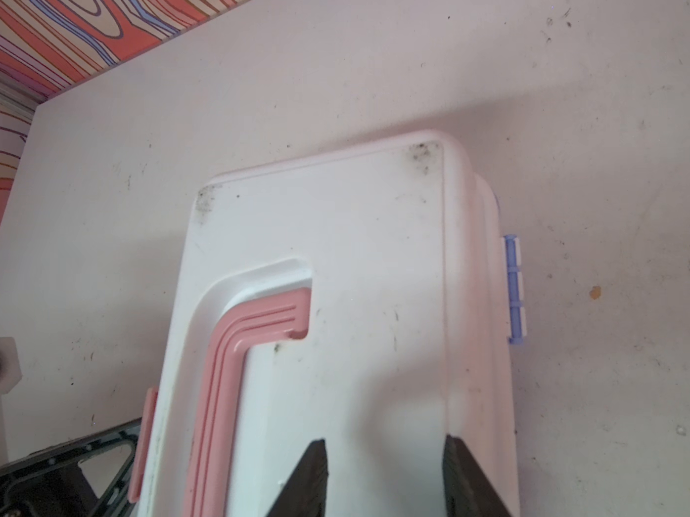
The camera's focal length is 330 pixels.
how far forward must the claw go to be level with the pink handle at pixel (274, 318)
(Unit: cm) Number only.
5
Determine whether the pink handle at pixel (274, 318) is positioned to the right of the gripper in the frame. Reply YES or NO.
NO
